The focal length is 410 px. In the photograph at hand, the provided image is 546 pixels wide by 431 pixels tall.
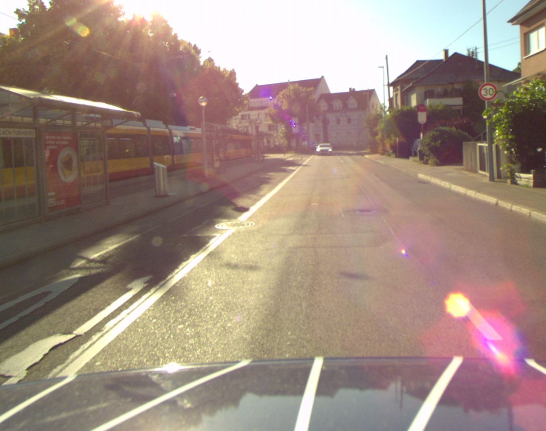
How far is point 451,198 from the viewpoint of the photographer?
1188cm

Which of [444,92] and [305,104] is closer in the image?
[444,92]

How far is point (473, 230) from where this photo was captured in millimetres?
7504

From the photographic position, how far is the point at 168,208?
11927 mm

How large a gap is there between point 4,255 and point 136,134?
1748 centimetres

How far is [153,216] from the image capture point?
10977 millimetres

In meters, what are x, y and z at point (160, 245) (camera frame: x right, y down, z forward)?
(-1.93, 0.47, 7.71)

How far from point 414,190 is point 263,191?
544cm

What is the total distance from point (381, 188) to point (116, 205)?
8.61 meters

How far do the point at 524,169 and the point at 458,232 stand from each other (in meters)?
6.56

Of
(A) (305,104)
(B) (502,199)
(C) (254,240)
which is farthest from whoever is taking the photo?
(A) (305,104)

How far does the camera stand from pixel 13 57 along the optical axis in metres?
24.9

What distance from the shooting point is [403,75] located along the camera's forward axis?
45513mm

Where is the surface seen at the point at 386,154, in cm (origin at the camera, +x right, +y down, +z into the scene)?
(1087, -571, 3730)

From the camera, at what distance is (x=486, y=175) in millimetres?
14487

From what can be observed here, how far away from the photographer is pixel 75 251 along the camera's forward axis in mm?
7691

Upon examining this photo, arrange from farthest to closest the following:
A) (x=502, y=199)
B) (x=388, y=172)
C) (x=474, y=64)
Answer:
1. (x=474, y=64)
2. (x=388, y=172)
3. (x=502, y=199)

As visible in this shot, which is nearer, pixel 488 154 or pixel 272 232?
pixel 272 232

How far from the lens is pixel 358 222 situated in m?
8.69

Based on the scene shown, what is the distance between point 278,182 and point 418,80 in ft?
100.0

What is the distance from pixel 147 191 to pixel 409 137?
28.7 metres

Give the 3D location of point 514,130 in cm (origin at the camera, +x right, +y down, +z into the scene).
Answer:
(756, -263, 1180)
